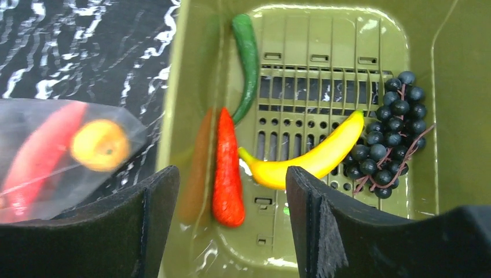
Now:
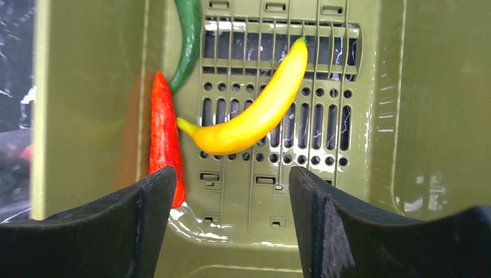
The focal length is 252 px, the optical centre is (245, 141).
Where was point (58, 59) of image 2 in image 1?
[180, 93]
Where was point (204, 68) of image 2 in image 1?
[260, 106]
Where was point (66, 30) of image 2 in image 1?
[185, 72]
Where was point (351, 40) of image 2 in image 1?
[385, 84]
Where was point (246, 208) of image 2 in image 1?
hidden
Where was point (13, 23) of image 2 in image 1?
[103, 70]
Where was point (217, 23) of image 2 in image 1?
[271, 70]
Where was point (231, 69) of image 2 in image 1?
[284, 107]
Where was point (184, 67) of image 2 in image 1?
[246, 105]
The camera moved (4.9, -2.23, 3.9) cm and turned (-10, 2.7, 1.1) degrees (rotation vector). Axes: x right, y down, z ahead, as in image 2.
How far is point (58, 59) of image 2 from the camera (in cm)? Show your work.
Same point in image 1: (180, 93)
Lens distortion: small
Corrected for the turn = (180, 93) rotated by (10, -2.7, -1.1) degrees = (162, 46)
Shift in x = 162 - 58 = 104 px
Pixels from centre = 162 - 245 = -83 px
Depth = (focal length * move right - pixels from centre * move ahead) / shift = (252 * 4.9 - (-83) * 3.9) / 104 = (1234.8 - (-323.7)) / 104 = 1558.5 / 104 = 15.0 cm
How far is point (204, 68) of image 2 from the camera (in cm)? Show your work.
Same point in image 1: (260, 106)
Lens distortion: small
Corrected for the turn = (260, 106) rotated by (10, -2.7, -1.1) degrees = (247, 59)
Shift in x = 247 - 204 = 43 px
Pixels from centre = 247 - 245 = 2 px
Depth = (focal length * move right - pixels from centre * move ahead) / shift = (252 * 4.9 - 2 * 3.9) / 43 = (1234.8 - 7.8) / 43 = 1227 / 43 = 28.5 cm
